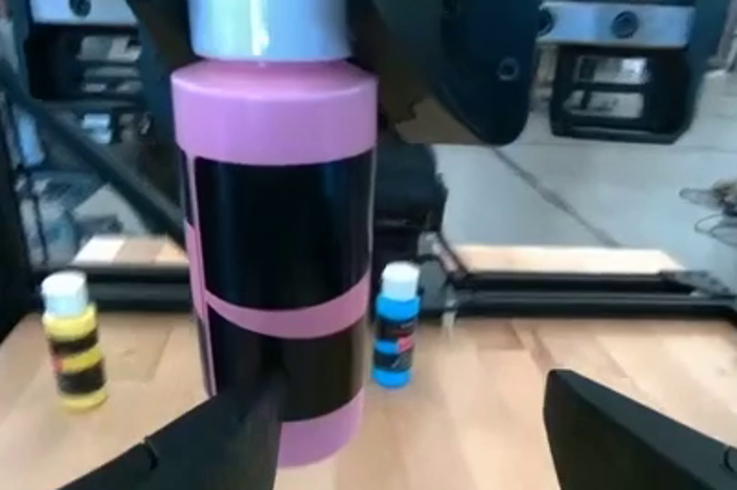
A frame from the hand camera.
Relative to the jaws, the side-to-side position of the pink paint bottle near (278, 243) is 2.4 centimetres to the left.
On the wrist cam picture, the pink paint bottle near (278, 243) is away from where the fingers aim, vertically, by 3.0 centimetres up.
